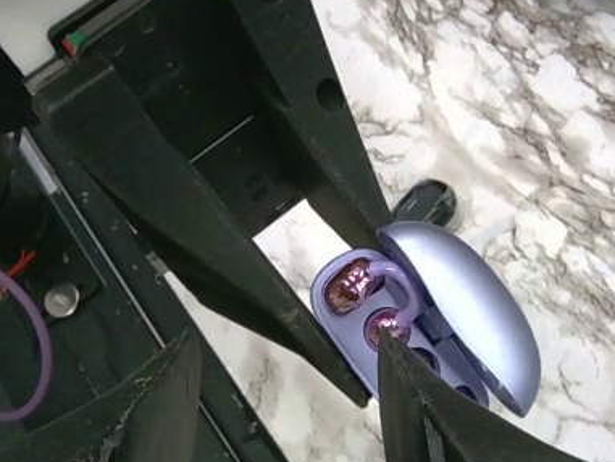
I want to know how far the surface at (346, 432) is from the camera. No need to be exact. Answer: Approx. 46cm.
Looking at this photo, what's the depth of the surface at (42, 71)? No need to be exact. Answer: Approx. 16cm.
what's the real distance the surface at (47, 301) to the surface at (338, 189)
No need to be exact. Answer: Approx. 42cm.
